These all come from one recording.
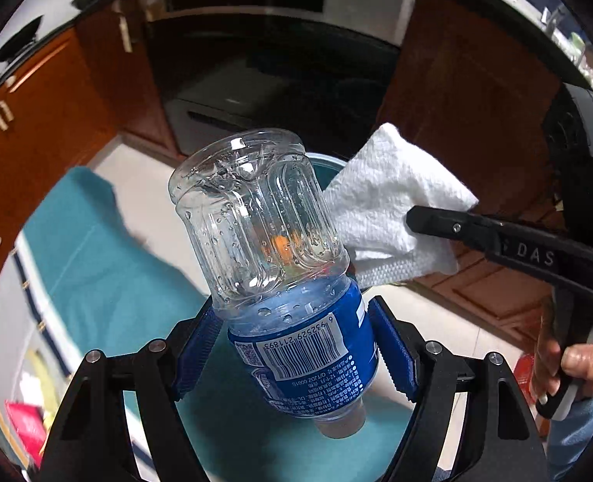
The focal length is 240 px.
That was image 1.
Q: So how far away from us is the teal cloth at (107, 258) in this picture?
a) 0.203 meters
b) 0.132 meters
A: a) 0.203 meters
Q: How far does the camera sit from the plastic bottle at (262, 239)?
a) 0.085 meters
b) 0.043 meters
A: a) 0.085 meters
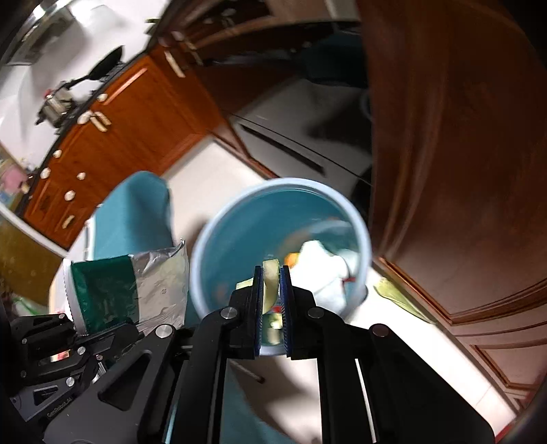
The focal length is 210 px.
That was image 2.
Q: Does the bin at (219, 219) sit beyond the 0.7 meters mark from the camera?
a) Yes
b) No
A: b) No
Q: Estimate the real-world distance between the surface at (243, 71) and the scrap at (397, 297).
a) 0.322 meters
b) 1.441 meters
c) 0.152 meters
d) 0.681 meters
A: d) 0.681 meters
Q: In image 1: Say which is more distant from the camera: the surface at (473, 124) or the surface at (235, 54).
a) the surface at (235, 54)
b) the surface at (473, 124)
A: a) the surface at (235, 54)
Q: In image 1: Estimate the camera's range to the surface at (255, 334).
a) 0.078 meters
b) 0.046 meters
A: a) 0.078 meters
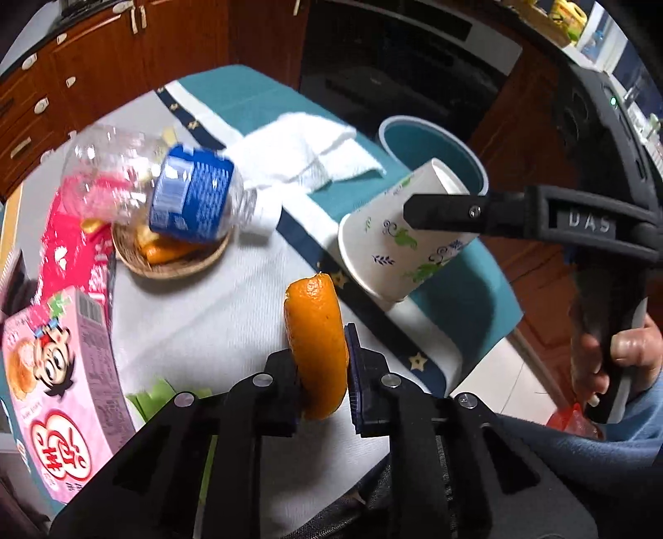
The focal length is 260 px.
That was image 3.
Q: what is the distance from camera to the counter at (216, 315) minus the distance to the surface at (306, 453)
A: 0.032 meters
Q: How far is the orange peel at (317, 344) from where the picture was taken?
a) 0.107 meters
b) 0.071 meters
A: b) 0.071 meters
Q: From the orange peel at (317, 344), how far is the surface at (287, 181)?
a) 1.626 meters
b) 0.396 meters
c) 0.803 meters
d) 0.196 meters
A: d) 0.196 meters
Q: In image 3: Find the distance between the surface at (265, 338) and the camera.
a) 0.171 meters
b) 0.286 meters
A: a) 0.171 meters
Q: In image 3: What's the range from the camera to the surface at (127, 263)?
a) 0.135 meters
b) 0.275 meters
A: a) 0.135 meters
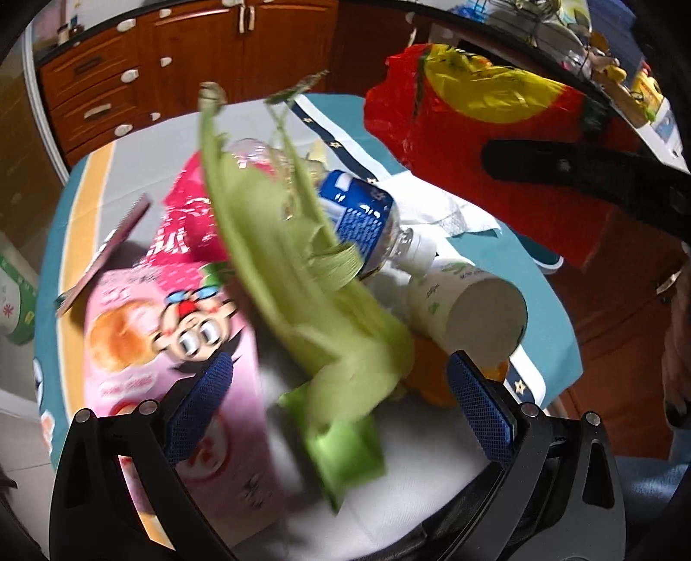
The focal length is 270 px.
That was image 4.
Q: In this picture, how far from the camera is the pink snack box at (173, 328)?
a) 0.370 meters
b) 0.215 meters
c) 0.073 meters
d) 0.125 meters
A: d) 0.125 meters
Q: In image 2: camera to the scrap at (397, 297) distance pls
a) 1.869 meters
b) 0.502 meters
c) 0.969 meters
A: b) 0.502 meters
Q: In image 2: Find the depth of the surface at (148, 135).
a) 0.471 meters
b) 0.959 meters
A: b) 0.959 meters
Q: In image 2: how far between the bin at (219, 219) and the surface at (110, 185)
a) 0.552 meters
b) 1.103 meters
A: b) 1.103 meters
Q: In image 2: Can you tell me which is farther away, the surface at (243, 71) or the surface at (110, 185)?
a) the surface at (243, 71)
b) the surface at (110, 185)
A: b) the surface at (110, 185)
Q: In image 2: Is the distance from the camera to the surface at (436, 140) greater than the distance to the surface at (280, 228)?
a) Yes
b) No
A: b) No
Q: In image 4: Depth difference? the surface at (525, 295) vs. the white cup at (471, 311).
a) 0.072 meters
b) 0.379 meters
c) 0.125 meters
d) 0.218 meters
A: c) 0.125 meters
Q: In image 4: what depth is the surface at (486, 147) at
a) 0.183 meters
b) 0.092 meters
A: b) 0.092 meters
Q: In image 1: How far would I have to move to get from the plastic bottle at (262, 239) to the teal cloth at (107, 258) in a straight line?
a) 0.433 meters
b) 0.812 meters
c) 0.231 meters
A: c) 0.231 meters
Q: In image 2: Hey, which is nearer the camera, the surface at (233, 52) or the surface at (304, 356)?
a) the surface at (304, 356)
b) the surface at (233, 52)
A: a) the surface at (304, 356)
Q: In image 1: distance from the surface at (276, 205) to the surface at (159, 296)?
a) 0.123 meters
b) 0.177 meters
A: b) 0.177 meters
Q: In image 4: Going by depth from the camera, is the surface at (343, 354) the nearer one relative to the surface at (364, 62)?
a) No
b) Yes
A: b) Yes
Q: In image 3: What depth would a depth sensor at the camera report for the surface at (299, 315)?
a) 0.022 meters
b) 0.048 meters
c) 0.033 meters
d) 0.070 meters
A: d) 0.070 meters
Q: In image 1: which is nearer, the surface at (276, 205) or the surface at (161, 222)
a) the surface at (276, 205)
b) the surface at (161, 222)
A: a) the surface at (276, 205)
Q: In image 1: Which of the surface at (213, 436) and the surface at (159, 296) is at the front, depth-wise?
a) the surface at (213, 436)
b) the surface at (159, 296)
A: a) the surface at (213, 436)
